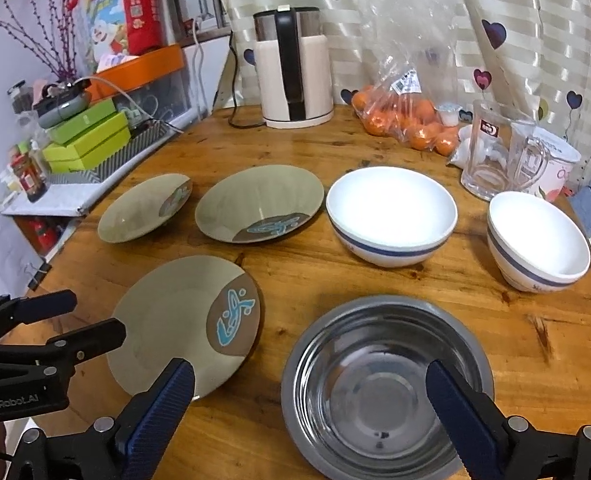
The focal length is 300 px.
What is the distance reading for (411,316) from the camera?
7.32 inches

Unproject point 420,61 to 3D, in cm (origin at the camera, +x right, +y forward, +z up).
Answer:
(19.7, 39.4, 30.2)

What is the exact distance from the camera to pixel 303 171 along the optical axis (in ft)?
1.207

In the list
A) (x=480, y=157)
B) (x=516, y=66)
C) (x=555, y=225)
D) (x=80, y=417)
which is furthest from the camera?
(x=516, y=66)

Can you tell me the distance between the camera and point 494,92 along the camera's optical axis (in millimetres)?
507

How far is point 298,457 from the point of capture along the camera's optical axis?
6.05 inches

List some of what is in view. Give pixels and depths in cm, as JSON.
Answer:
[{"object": "steel bowl", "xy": [386, 394], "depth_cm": 17.6}]

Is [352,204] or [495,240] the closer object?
[495,240]

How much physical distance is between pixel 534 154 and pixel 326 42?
0.401 metres

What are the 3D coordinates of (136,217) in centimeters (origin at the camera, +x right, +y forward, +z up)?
(-22.2, 37.4, 3.7)

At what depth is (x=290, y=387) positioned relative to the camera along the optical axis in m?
0.157

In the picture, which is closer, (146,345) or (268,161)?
(146,345)

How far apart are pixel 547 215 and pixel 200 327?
1.141 ft

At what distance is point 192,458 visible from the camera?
0.156 m

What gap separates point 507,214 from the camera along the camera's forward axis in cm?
22.8

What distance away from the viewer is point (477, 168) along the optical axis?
12.44 inches

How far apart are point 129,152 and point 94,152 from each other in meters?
0.084

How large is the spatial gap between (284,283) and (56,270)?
0.352 m
